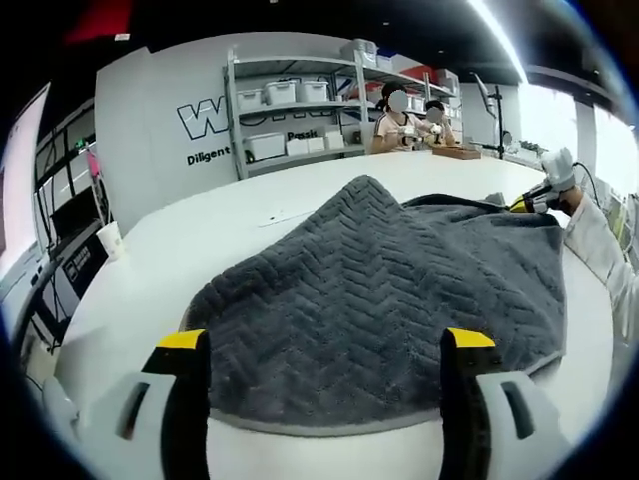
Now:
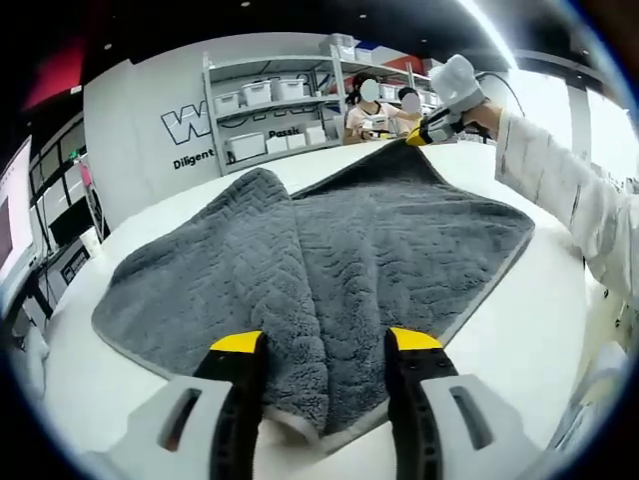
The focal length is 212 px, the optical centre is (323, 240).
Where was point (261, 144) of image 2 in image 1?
[280, 145]
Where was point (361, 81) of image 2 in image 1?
[391, 91]
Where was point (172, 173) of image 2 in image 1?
[185, 169]
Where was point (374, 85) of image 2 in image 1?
[404, 97]
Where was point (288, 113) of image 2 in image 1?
[307, 115]
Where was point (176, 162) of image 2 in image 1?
[190, 158]
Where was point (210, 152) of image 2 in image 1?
[226, 150]
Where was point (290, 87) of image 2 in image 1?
[313, 89]
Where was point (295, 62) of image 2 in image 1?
[319, 64]
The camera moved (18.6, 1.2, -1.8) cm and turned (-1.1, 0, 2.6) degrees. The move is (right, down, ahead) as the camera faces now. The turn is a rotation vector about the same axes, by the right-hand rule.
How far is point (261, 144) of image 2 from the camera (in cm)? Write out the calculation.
Same point in image 1: (280, 145)
Lens distortion: too large to triangulate
Depth ≈ 214.1 cm
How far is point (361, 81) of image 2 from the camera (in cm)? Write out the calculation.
Same point in image 1: (391, 91)
Lens distortion: too large to triangulate
Depth ≈ 125.5 cm
